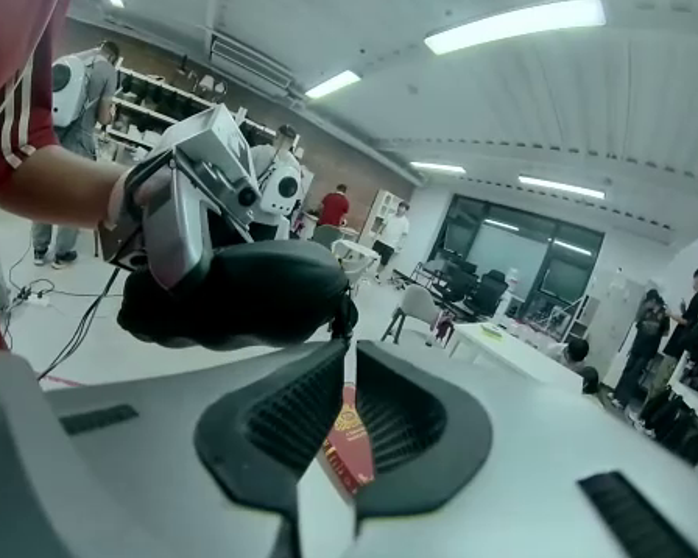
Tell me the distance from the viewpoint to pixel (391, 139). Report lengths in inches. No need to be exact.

166 in

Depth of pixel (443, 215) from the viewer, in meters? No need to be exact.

4.75 m

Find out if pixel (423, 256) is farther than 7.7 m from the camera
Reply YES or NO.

NO

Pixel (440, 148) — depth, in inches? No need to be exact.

136 in

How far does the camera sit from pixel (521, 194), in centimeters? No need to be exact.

390 cm

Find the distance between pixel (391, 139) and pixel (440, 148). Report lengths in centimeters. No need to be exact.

122 cm

